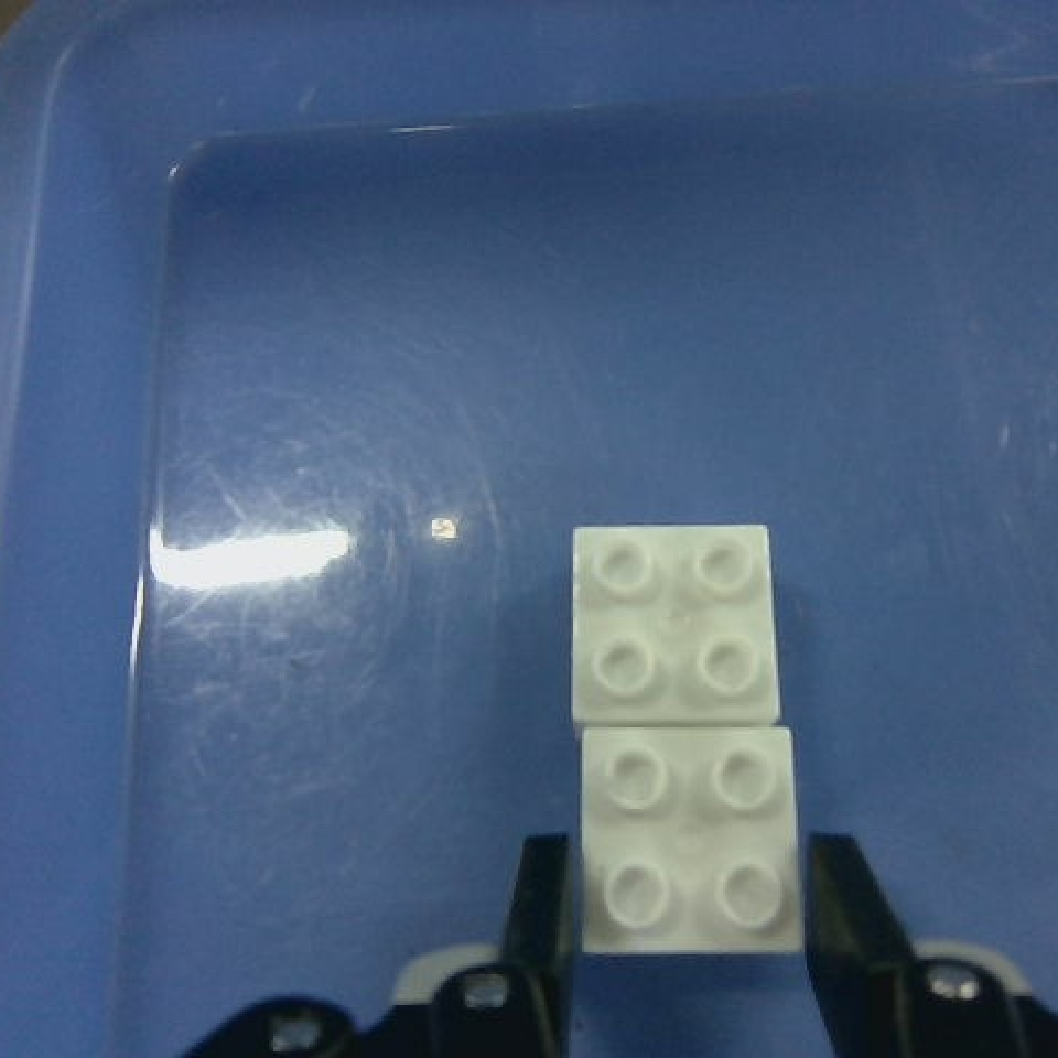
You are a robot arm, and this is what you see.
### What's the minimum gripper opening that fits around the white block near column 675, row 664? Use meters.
0.032 meters

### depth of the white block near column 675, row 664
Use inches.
6.4 inches

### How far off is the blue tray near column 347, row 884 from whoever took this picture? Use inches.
6.6 inches

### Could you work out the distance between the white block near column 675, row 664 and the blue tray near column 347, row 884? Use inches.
2.6 inches

